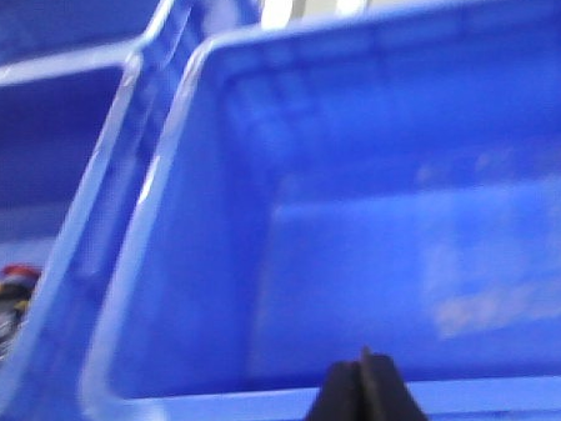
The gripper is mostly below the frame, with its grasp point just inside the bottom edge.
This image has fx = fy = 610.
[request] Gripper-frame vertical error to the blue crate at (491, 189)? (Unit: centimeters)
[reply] You'd move 7.4cm down.
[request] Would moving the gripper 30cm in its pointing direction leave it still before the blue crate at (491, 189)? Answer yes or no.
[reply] Yes
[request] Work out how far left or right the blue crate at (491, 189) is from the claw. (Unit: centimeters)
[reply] Roughly 11.9cm to the right.
